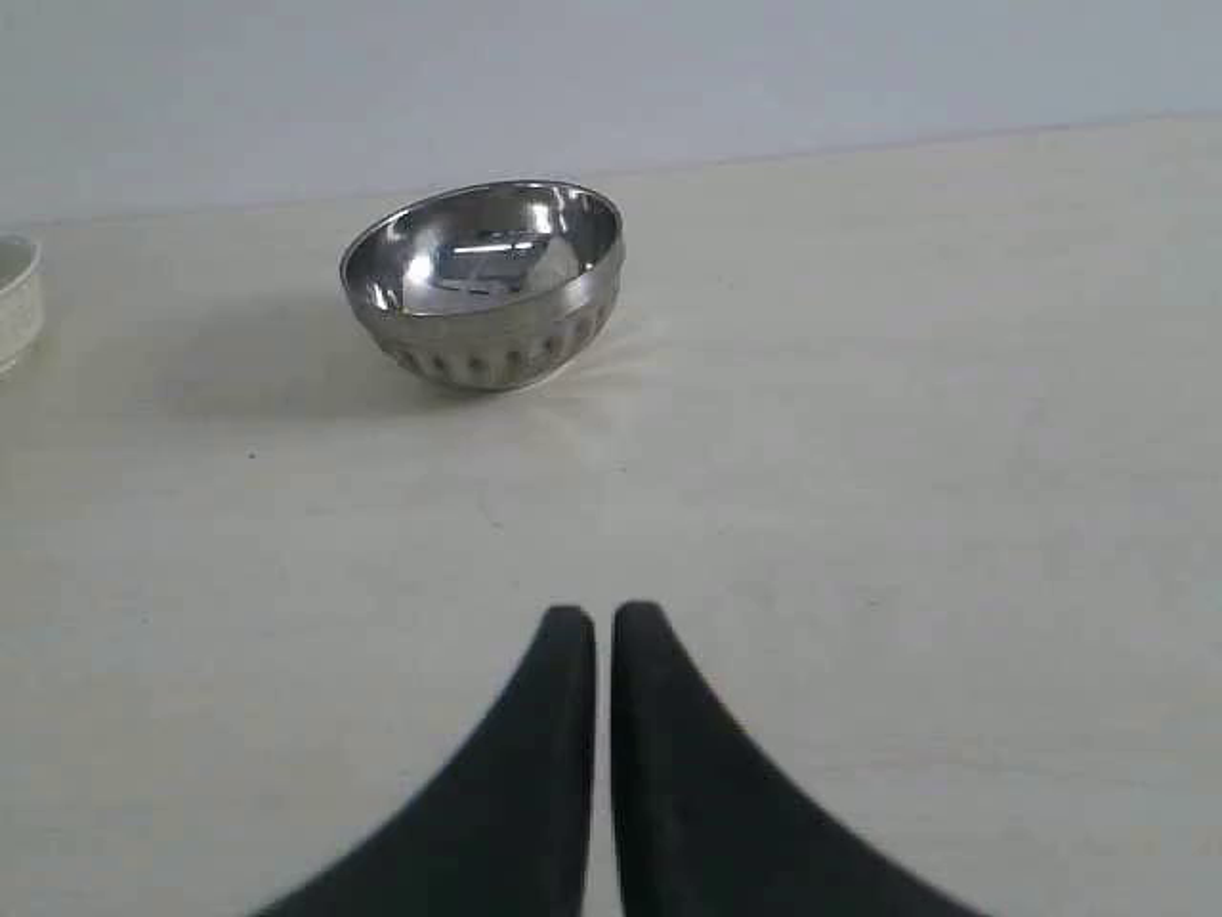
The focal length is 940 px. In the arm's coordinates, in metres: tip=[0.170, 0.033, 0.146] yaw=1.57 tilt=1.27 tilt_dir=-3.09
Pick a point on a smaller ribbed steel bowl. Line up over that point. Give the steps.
Smaller ribbed steel bowl: at (487, 281)
Where the gripper would land: below the image
Offset right in the image ≈ -0.078 m
Offset up in the image ≈ 0.347 m
Image right, in the arm's axes = (cos(yaw), sin(yaw)) = (cos(1.57), sin(1.57)) = (0.001, 1.000)
Image up, in the arm's axes = (-sin(yaw), cos(yaw)) = (-1.000, 0.001)
Move = offset right * image right + offset up * image up = -0.078 * (0.001, 1.000) + 0.347 * (-1.000, 0.001) = (-0.347, -0.078) m
Target = tip + move = (0.170, 0.033) + (-0.347, -0.078) = (-0.177, -0.045) m
Length of the move = sqrt((-0.347)^2 + (-0.078)^2) = 0.356 m
Lined up already (within 0.02 m)? 0.356 >= 0.02, so no
